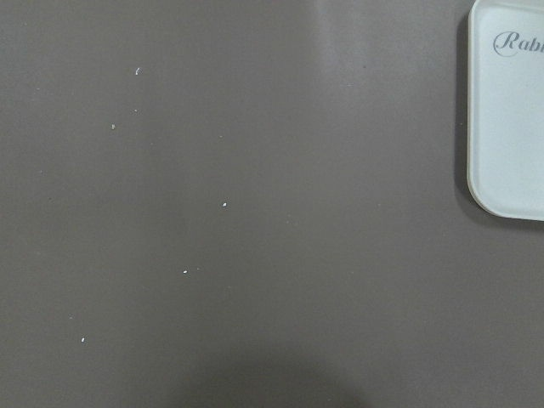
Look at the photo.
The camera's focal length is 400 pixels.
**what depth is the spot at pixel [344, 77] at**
35.8 cm.

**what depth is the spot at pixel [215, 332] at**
31.7 cm.

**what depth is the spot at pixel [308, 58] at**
35.9 cm.

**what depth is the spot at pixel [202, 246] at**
32.7 cm.

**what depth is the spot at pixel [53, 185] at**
32.5 cm.

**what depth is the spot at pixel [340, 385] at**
31.7 cm.

